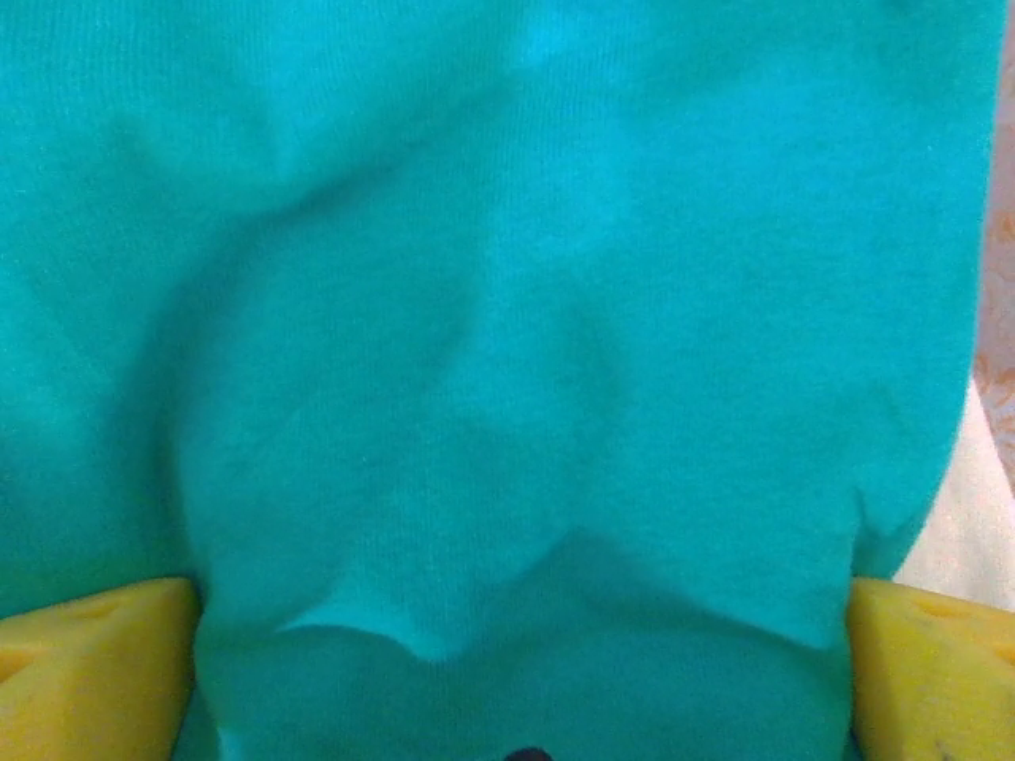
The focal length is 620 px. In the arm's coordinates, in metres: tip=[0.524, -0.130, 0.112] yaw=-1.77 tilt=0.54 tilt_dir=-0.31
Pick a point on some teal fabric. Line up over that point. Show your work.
Teal fabric: at (516, 344)
Going straight down, the gripper lands at: (515, 606)
Gap right in the image ≈ -0.001 m
Gap up in the image ≈ 0.040 m
Image right, in the arm's axes = (cos(yaw), sin(yaw)) = (cos(-1.77), sin(-1.77)) = (-0.198, -0.980)
Image up, in the arm's axes = (-sin(yaw), cos(yaw)) = (0.980, -0.198)
Move = gap right × image right + gap up × image up = -0.001 × (-0.198, -0.980) + 0.040 × (0.980, -0.198) = (0.039, -0.007) m
Target = tip + move = (0.524, -0.130) + (0.039, -0.007) = (0.563, -0.137) m
Distance to move = √(0.039² + (-0.007)²) = 0.040 m
Lined up to begin with (within 0.02 m)? 0.040 ≥ 0.02, so no
